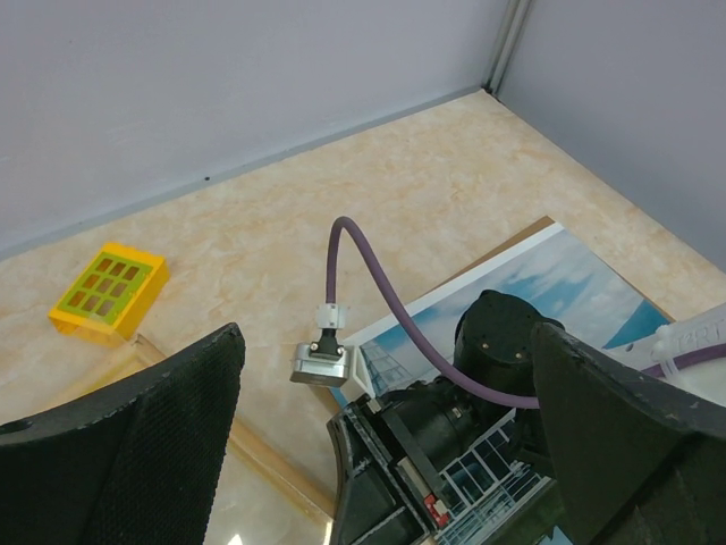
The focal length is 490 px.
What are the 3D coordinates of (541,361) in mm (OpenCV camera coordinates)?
(50, 25, 134)

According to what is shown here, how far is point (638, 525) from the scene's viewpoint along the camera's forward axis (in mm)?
83

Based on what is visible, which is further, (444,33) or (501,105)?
(501,105)

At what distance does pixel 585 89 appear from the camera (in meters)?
0.77

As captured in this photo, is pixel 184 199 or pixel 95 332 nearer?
pixel 95 332

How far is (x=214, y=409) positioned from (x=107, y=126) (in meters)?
0.51

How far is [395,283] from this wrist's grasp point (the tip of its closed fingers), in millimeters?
419

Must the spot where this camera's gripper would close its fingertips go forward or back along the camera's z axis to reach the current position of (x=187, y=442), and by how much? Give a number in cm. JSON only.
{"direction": "back", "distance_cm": 4.2}

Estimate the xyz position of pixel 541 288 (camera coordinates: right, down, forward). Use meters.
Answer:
(0.217, 0.020, 0.585)

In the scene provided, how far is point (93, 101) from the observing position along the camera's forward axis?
506mm

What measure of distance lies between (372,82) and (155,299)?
1.438ft

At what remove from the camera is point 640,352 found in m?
0.31

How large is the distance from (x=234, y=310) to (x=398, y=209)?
0.823 feet

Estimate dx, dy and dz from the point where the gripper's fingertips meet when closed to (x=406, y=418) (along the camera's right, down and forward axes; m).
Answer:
(0.023, 0.083, 0.196)

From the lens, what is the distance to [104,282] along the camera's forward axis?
48.8 cm

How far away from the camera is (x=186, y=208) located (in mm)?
601

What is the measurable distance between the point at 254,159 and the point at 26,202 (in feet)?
0.88

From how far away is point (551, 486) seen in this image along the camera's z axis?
44.0 centimetres

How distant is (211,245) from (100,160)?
150 mm

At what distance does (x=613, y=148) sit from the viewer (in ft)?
2.52

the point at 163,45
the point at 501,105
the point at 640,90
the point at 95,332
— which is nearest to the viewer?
the point at 95,332

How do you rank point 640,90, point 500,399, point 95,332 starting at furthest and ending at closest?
point 640,90 > point 95,332 > point 500,399

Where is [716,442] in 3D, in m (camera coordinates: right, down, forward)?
(0.047, 0.023, 0.062)

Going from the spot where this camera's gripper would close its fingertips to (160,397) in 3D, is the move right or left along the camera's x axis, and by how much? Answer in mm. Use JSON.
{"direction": "left", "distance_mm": 46}

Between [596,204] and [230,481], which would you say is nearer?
[230,481]

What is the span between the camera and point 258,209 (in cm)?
61.4

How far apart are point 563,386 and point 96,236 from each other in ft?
1.85
